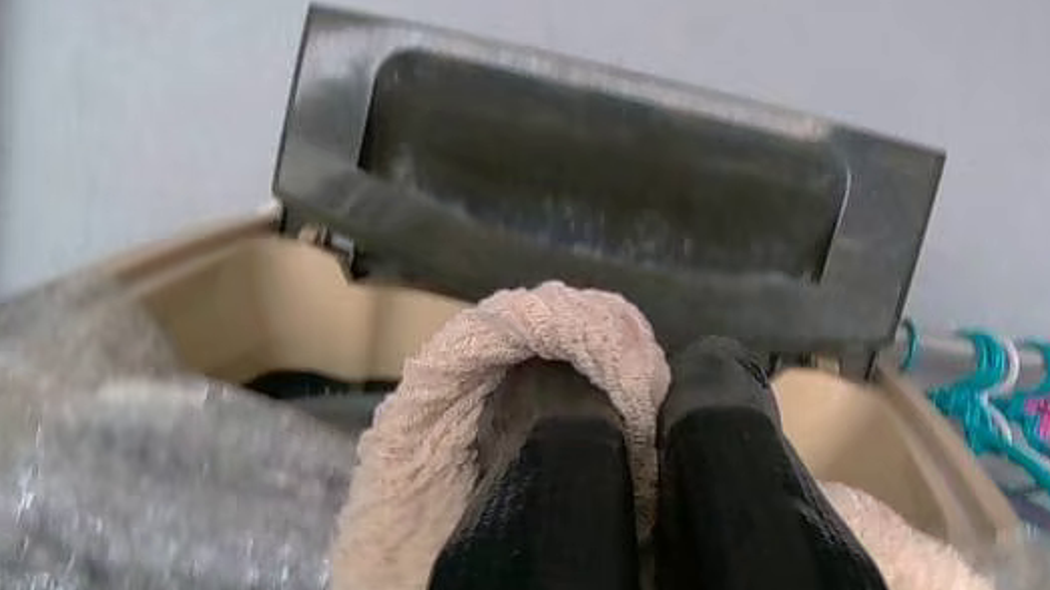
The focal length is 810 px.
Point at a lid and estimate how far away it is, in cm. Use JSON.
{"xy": [480, 165], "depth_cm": 47.0}
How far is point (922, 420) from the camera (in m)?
0.431
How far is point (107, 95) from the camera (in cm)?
62.4
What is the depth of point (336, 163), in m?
0.480
